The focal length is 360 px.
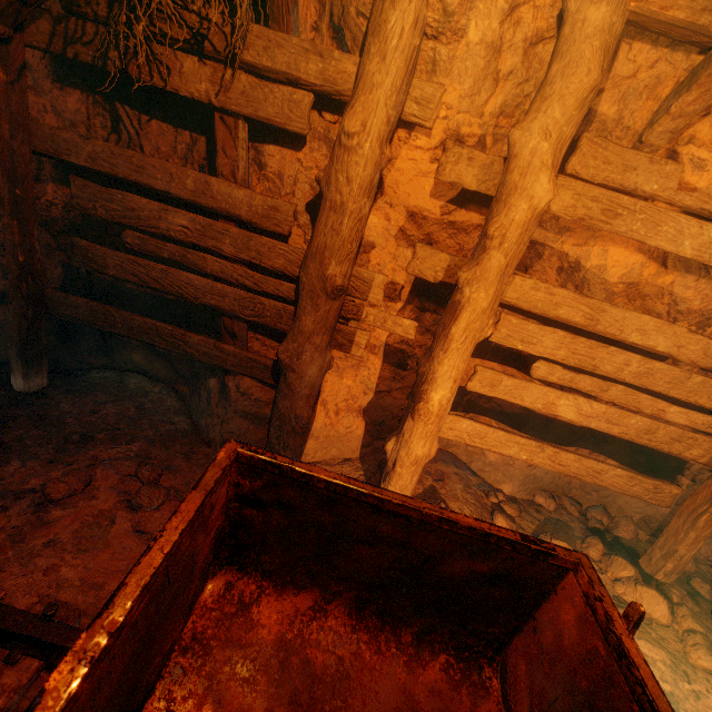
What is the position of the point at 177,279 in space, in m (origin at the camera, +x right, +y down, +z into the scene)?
(-1.53, -0.65, 3.05)

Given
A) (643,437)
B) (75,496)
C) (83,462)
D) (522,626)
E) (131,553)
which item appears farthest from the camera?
(643,437)

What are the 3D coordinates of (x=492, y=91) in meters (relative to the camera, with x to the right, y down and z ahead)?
(0.92, -1.79, 2.41)

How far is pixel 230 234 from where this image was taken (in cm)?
286

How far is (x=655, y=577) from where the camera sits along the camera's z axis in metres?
3.32

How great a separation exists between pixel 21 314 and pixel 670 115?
5.10 meters

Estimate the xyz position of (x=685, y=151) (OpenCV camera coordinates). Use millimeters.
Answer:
(2175, -1346, 2348)

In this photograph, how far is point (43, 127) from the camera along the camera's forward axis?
2713mm

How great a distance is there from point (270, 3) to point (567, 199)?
2.37m

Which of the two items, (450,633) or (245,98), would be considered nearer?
(450,633)

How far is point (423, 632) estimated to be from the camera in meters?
1.61

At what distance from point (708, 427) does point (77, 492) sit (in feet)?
16.5

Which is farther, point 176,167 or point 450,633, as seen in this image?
point 176,167

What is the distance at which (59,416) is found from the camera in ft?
10.9

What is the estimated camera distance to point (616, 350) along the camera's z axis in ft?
9.47

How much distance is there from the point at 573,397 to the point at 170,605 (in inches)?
125

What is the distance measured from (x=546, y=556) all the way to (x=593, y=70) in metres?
2.54

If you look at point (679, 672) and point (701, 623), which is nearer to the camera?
point (679, 672)

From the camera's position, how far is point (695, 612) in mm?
3221

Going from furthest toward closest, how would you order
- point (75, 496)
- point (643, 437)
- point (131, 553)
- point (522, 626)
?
point (643, 437)
point (75, 496)
point (131, 553)
point (522, 626)

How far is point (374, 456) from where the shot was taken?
398 cm

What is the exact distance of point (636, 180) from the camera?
2.43 meters

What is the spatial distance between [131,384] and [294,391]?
2.20 meters
